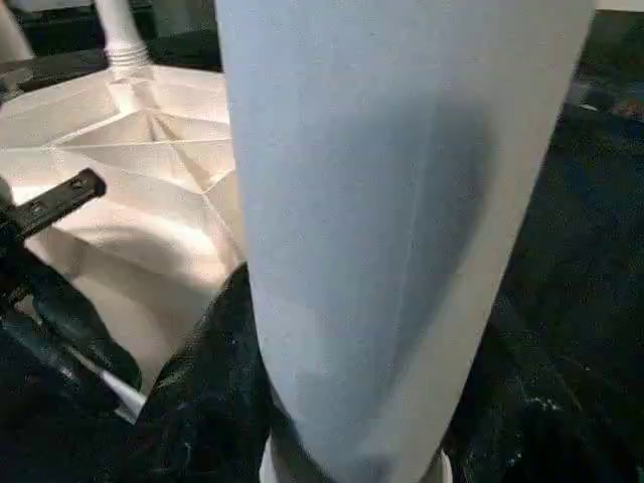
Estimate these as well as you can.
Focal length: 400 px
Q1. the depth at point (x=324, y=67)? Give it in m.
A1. Roughly 0.042 m.

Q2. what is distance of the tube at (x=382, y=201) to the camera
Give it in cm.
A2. The tube at (x=382, y=201) sits about 4.8 cm away.

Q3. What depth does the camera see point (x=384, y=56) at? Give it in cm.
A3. The depth is 4.0 cm.

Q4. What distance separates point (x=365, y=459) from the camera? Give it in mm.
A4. Around 76 mm.

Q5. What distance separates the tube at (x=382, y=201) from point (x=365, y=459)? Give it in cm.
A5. Around 5.5 cm.

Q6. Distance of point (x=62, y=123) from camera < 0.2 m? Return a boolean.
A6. False

